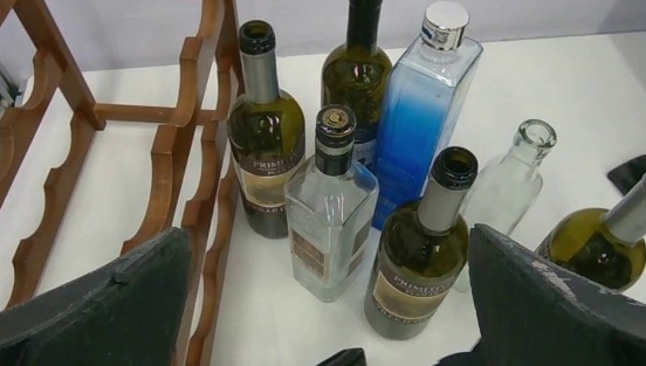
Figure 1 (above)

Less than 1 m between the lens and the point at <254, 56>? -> yes
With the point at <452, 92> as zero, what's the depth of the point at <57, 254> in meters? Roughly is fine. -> 0.20 m
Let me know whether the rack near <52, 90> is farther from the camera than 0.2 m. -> yes
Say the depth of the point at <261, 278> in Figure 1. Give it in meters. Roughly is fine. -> 0.59 m
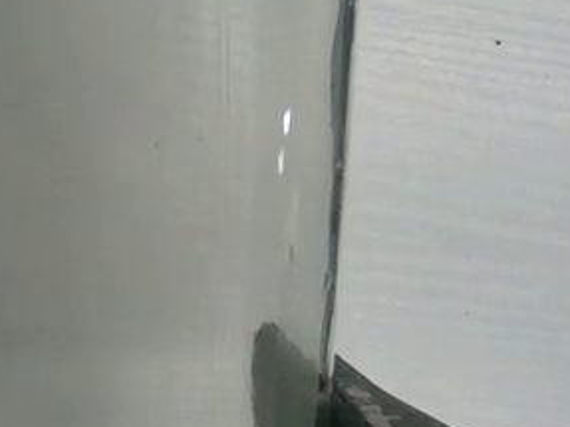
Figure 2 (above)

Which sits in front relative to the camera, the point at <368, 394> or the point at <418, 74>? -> the point at <368, 394>
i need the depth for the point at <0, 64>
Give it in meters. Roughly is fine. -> 0.21 m
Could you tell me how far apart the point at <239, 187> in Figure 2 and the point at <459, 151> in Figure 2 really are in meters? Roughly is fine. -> 0.06 m
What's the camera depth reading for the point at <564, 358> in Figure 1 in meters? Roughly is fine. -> 0.09 m
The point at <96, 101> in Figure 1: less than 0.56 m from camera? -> no
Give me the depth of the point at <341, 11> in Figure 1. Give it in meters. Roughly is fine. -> 0.75 m
